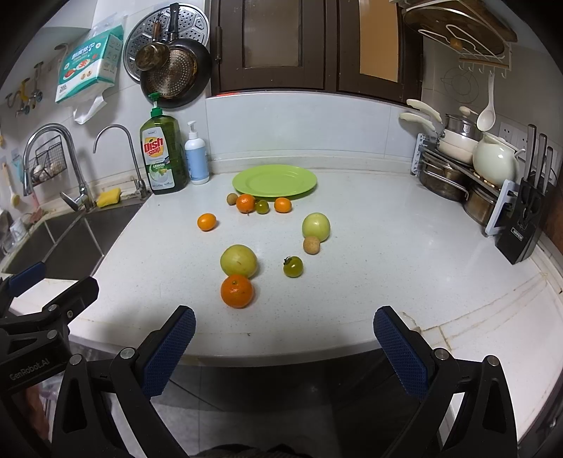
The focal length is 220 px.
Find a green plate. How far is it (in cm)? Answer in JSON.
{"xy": [276, 180], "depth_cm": 58.8}
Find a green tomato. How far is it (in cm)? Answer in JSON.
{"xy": [292, 264], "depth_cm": 30.5}
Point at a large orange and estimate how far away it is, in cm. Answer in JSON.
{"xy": [245, 202], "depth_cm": 43.7}
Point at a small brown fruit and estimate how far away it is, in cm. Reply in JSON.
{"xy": [311, 243], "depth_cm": 34.5}
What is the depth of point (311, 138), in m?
0.63
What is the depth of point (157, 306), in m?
0.27
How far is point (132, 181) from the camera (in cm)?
62.0
